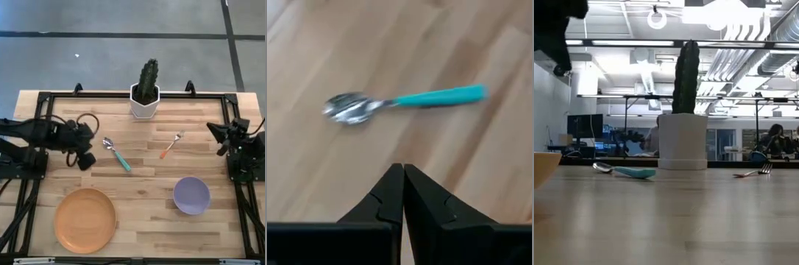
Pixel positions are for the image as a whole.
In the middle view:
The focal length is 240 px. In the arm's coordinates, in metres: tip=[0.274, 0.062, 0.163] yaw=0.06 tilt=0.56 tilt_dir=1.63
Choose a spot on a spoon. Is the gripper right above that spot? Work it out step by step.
Spoon: at (402, 101)
Where the gripper would land: (395, 182)
Error right in the image ≈ 0.010 m
Error up in the image ≈ 0.096 m
Image right, in the arm's axes = (cos(yaw), sin(yaw)) = (cos(0.06), sin(0.06)) = (0.998, 0.060)
Image up, in the arm's axes = (-sin(yaw), cos(yaw)) = (-0.060, 0.998)
Move = error right · image right + error up · image up = 0.010 · (0.998, 0.060) + 0.096 · (-0.060, 0.998) = (0.004, 0.096) m
Target = tip + move = (0.274, 0.062) + (0.004, 0.096) = (0.278, 0.158) m
Distance to move = √(0.004² + 0.096²) = 0.096 m
Lined up (within 0.02 m)? 0.096 ≥ 0.02, so no
